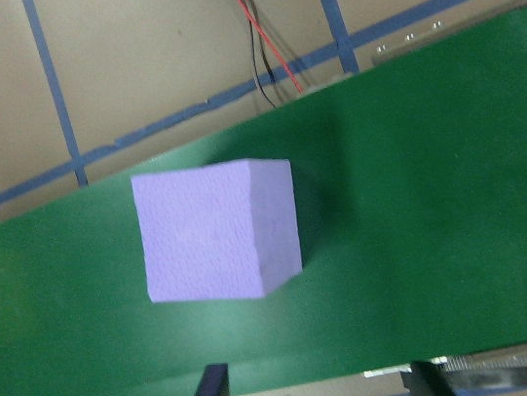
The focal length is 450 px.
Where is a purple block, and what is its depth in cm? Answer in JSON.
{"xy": [215, 242], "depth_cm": 21.2}
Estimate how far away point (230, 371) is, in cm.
26.8
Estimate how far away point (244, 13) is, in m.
0.32
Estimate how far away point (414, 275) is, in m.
0.23
